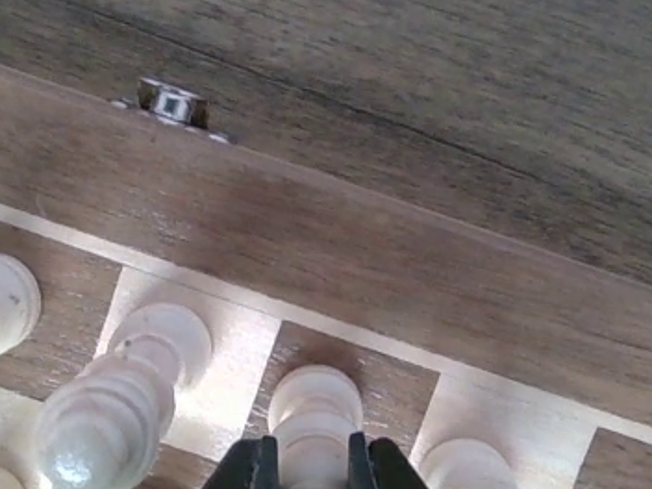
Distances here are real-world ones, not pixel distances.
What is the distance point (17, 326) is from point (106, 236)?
0.071ft

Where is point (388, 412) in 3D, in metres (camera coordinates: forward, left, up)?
(0.135, -0.011, -0.031)

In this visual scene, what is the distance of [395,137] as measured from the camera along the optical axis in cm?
15.3

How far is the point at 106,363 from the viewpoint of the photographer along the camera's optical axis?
97mm

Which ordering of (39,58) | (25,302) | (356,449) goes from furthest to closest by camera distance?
(39,58) > (25,302) > (356,449)

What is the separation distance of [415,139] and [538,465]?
0.224 ft

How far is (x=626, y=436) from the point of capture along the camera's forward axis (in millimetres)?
136

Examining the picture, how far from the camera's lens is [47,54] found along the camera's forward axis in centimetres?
14.9

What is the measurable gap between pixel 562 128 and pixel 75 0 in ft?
0.35

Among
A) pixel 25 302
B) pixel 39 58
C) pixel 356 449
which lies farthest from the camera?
pixel 39 58

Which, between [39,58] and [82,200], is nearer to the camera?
[82,200]

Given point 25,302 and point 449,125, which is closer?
point 25,302

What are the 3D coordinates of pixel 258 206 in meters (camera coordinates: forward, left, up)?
(0.129, 0.012, 0.007)

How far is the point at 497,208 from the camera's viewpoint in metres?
0.15

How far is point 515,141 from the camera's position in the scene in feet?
0.50

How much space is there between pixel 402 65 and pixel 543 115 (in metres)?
0.03

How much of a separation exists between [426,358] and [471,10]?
72 mm

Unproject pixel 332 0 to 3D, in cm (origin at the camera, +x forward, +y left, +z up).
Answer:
(14.9, -0.1, 5.1)

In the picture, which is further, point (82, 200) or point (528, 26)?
point (528, 26)

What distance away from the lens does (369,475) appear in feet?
0.27

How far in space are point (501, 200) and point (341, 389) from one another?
0.06 metres

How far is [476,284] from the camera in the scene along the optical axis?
132 mm

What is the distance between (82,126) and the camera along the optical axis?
0.417ft
